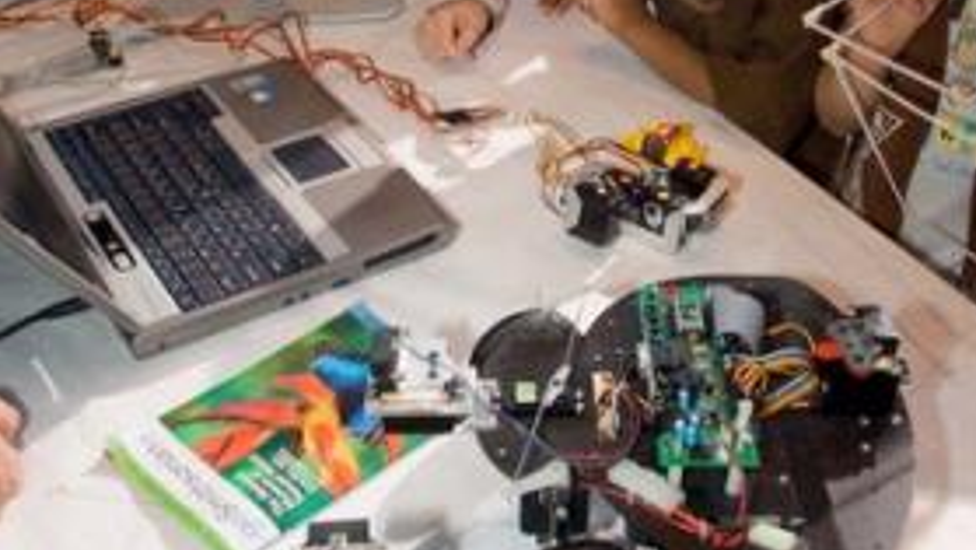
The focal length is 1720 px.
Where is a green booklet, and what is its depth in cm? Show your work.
Position in the image: (288, 432)
Opposite edges: (152, 495), (442, 366)
Apparent size = √((442 − 152)² + (495 − 366)²) = 317 px
Real size ≈ 19.6 cm
Depth = focal length × real size ÷ apparent size = 1720 × 19.6 ÷ 317 = 106.3 cm
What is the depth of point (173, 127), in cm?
131.1
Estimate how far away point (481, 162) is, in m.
1.32
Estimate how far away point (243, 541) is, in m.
1.00
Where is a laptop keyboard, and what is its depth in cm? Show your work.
Position in the image: (183, 197)
Opposite edges: (85, 117), (295, 275)
Apparent size = √((295 − 85)² + (275 − 117)²) = 263 px
Real size ≈ 18.8 cm
Depth = focal length × real size ÷ apparent size = 1720 × 18.8 ÷ 263 = 123.0 cm
